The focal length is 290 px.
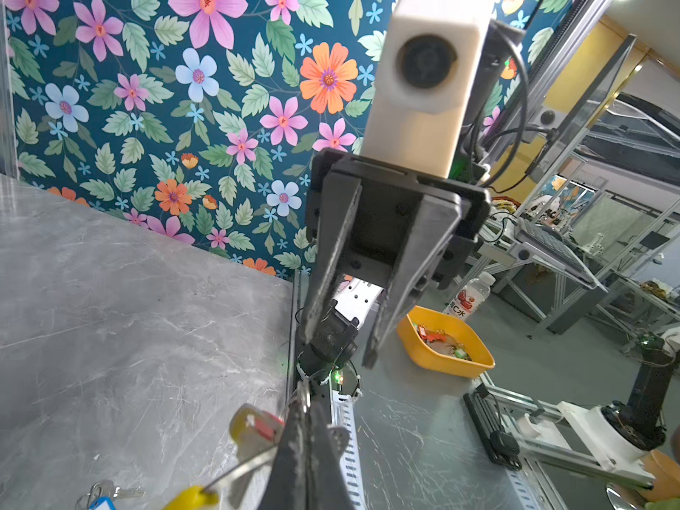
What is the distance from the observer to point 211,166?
65.4 centimetres

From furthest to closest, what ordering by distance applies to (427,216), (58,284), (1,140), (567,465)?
(567,465)
(1,140)
(58,284)
(427,216)

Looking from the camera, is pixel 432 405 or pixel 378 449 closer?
pixel 378 449

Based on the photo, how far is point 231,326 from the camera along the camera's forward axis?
0.544 meters

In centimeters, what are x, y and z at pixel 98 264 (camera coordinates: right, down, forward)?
(-46.3, 1.8, 49.6)

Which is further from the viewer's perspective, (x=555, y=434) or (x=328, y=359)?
(x=555, y=434)

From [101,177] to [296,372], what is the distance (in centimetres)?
63.5

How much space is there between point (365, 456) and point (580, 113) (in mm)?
652

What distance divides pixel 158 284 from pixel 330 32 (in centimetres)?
57.4

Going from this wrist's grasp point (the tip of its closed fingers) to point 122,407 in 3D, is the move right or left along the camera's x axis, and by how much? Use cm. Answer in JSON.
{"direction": "left", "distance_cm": 28.1}

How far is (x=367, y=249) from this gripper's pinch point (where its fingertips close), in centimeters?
11.4

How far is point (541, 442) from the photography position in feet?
2.339

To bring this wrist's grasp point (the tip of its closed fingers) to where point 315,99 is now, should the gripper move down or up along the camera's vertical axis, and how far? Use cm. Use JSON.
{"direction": "up", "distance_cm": 36.4}

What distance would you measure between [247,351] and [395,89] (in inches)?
19.66

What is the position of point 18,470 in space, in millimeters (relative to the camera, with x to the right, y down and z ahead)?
(-341, 214, 260)

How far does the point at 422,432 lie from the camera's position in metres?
0.574

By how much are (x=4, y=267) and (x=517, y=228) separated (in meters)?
0.989

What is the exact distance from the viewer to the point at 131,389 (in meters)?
0.371

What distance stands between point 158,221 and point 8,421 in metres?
0.503

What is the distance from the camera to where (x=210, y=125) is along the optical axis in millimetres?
612

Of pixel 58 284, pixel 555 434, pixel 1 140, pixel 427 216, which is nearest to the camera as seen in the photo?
pixel 427 216

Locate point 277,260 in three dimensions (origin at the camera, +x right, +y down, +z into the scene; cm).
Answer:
(-18.1, 1.5, 79.2)

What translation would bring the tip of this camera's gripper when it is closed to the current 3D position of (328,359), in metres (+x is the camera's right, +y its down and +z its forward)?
(-0.011, 0.115, 0.391)

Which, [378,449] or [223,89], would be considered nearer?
[378,449]

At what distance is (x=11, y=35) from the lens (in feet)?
1.608

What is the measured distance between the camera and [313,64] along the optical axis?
58.2cm

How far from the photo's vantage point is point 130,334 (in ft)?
1.410
